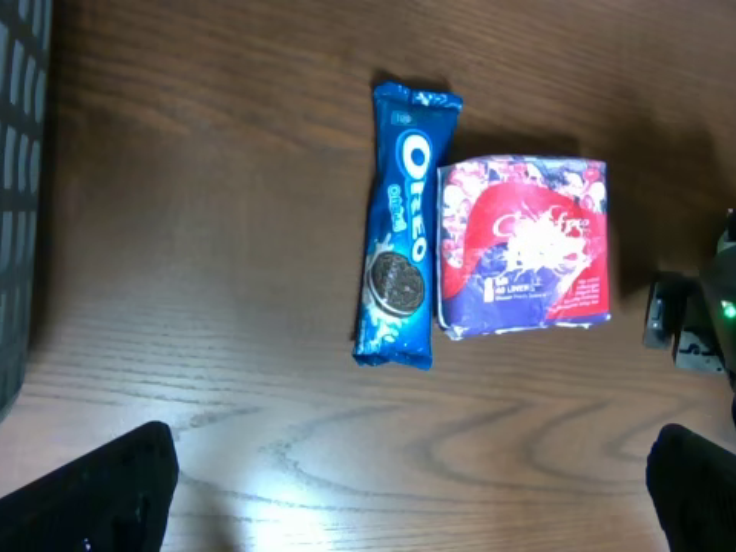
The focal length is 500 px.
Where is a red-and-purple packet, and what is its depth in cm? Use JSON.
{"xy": [522, 204], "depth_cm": 33.7}
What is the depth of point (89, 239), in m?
0.305
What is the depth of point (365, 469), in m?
0.381
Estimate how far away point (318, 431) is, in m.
0.365
